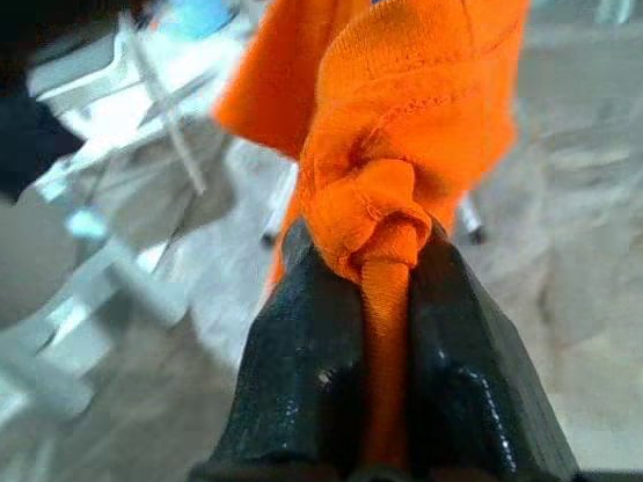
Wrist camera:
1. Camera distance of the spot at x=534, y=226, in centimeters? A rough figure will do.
98 centimeters, roughly.
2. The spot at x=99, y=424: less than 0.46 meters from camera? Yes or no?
no
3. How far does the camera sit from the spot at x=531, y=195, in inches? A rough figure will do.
Estimated at 41 inches.
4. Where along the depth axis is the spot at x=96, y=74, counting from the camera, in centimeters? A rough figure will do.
98 centimeters or so.
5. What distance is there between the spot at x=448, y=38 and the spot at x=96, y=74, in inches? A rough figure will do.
Approximately 43 inches.
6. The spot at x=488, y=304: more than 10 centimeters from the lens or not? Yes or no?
no
